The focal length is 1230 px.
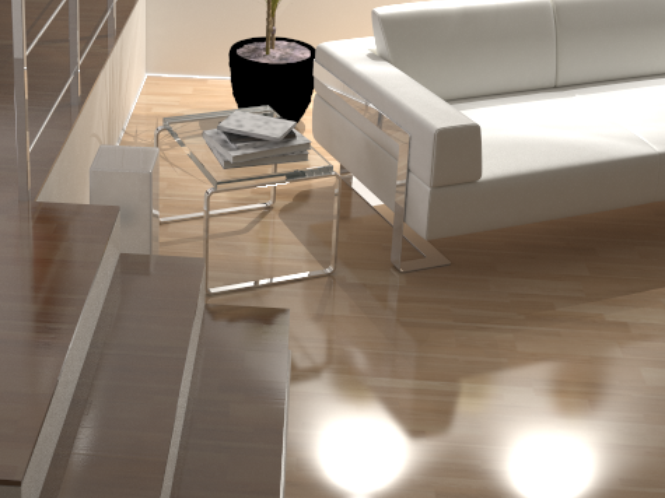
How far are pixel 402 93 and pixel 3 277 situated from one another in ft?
5.10

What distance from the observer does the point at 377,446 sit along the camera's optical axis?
337 centimetres

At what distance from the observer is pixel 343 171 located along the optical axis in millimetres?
4842

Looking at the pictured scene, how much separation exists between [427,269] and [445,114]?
0.58 meters

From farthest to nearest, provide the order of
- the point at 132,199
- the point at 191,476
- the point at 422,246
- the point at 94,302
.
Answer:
1. the point at 422,246
2. the point at 132,199
3. the point at 94,302
4. the point at 191,476

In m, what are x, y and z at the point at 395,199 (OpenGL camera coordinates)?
(0.21, 0.17, -4.12)

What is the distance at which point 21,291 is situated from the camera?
3052mm

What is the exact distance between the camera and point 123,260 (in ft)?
11.6

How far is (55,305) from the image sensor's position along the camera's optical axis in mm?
3006

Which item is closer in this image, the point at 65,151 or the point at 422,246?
the point at 65,151

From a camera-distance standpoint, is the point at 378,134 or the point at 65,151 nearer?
the point at 65,151

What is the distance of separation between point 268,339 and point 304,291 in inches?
22.1

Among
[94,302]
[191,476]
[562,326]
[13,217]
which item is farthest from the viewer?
[562,326]

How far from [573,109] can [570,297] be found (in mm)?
765

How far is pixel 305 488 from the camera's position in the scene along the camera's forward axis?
126 inches

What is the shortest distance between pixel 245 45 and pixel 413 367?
2008 millimetres

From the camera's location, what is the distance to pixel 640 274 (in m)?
4.29

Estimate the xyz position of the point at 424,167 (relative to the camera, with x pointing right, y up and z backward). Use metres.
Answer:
(0.29, 0.26, -3.91)

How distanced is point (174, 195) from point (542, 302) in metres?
1.41

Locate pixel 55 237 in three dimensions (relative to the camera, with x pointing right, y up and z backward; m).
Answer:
(-0.75, 0.03, -3.31)

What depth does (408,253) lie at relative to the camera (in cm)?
432

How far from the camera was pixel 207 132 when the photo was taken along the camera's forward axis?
4004 mm
